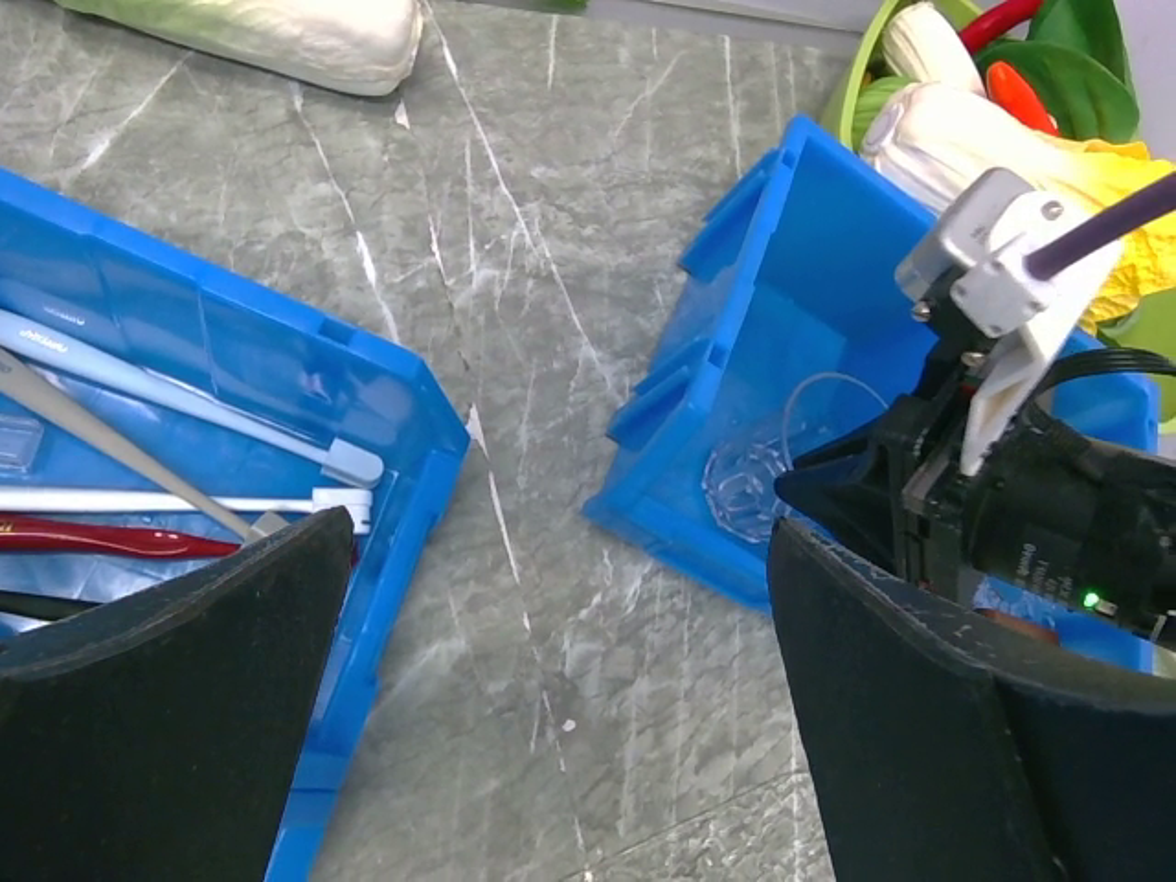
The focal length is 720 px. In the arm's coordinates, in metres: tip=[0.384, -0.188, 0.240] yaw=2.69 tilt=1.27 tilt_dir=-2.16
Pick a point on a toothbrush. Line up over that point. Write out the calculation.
Toothbrush: pixel (350, 463)
Spot straight below the gripper: (401, 623)
Offset right in the picture ≈ -0.027 m
Offset up in the picture ≈ 0.072 m
Picture right, in the arm's axes = (cos(yaw), sin(yaw)) = (cos(2.69), sin(2.69)) = (-0.900, 0.436)
Picture up, in the arm's axes = (-sin(yaw), cos(yaw)) = (-0.436, -0.900)
Move = offset right · picture right + offset up · picture up = -0.027 · (-0.900, 0.436) + 0.072 · (-0.436, -0.900) = (-0.007, -0.077) m
New position = tip + move = (0.384, -0.188) + (-0.007, -0.077) = (0.377, -0.265) m
Distance to move = √((-0.007)² + (-0.077)²) = 0.077 m
Lined up before moving (within 0.02 m)? 0.077 ≥ 0.02, so no
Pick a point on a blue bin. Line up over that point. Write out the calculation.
Blue bin: pixel (791, 298)
Spot straight below the gripper: (401, 623)
Offset right in the picture ≈ 0.249 m
Offset up in the picture ≈ 0.238 m
Picture right, in the arm's axes = (cos(yaw), sin(yaw)) = (cos(2.69), sin(2.69)) = (-0.900, 0.436)
Picture up, in the arm's axes = (-sin(yaw), cos(yaw)) = (-0.436, -0.900)
Move = offset right · picture right + offset up · picture up = 0.249 · (-0.900, 0.436) + 0.238 · (-0.436, -0.900) = (-0.328, -0.106) m
New position = tip + move = (0.384, -0.188) + (-0.328, -0.106) = (0.056, -0.294) m
Distance to move = √((-0.328)² + (-0.106)²) = 0.345 m
Lined up before moving (within 0.02 m)? 0.345 ≥ 0.02, so no
